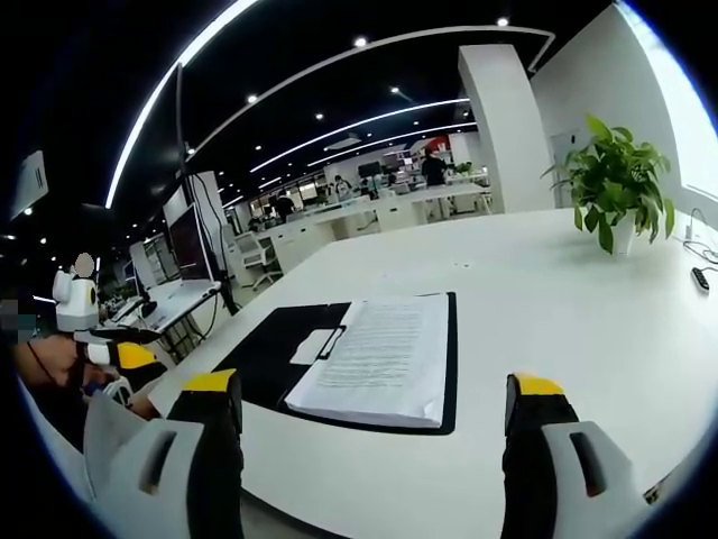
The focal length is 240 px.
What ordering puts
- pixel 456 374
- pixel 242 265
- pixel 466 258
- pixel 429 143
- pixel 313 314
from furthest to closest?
pixel 429 143
pixel 242 265
pixel 466 258
pixel 313 314
pixel 456 374

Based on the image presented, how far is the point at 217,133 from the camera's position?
103.94 inches

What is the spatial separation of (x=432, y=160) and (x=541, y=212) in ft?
12.611

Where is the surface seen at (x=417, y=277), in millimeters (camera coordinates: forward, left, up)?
(596, -126, -6)

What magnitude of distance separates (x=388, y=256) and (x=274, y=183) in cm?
583.7

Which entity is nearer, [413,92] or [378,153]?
[413,92]

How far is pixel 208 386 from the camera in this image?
0.106m

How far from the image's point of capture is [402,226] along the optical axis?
2.487 metres

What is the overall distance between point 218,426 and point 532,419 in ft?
0.508

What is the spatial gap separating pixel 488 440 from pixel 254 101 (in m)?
3.675

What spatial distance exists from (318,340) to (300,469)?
26.8 cm

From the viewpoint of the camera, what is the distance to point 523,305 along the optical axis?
1.185 feet

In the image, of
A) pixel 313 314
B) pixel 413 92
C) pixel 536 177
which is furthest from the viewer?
pixel 413 92

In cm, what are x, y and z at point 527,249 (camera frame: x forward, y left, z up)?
(56.3, -45.4, 7.3)

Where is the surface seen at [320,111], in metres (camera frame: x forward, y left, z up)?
(3.751, 0.937, 3.186)

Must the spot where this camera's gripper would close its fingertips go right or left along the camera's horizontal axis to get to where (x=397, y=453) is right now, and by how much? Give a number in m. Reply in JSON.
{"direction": "right", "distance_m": 0.027}

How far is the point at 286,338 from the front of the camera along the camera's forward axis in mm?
484

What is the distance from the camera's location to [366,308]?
50.2 cm

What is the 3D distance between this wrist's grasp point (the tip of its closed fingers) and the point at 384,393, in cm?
17.0

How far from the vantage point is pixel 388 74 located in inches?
116.28

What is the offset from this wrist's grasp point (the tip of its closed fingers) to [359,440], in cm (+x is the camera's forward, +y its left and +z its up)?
(10.0, 1.4, -12.9)

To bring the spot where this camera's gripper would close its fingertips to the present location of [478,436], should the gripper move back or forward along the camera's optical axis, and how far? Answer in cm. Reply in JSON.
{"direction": "forward", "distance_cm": 6.3}

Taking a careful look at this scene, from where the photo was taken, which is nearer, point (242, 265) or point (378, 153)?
point (242, 265)

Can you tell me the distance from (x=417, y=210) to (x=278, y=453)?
2789 mm

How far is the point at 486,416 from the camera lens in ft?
0.682

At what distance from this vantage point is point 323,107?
141.98 inches

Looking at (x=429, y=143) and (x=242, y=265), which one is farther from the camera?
(x=429, y=143)
